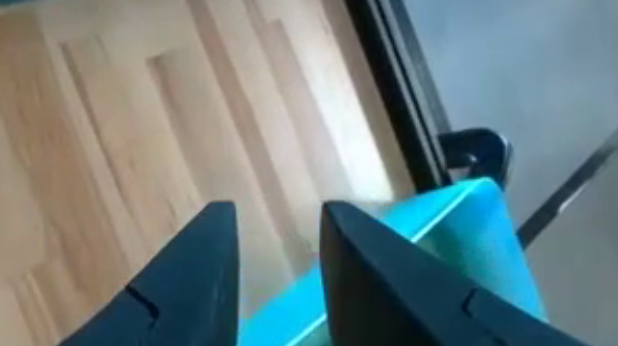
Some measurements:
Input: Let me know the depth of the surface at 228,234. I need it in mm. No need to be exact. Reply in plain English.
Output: About 91 millimeters.
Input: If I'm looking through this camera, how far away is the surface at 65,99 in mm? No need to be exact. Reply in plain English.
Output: Roughly 331 millimeters from the viewpoint.
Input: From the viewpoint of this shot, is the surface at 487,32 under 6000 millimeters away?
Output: Yes.
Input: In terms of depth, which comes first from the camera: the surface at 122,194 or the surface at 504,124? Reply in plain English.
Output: The surface at 122,194 is closer.
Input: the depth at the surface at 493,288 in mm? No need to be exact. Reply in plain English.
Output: Estimated at 506 millimeters.
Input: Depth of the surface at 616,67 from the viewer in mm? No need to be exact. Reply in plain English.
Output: I'd estimate 3016 millimeters.
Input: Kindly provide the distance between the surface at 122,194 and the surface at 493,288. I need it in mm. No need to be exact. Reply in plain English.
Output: Straight line: 283 millimeters.
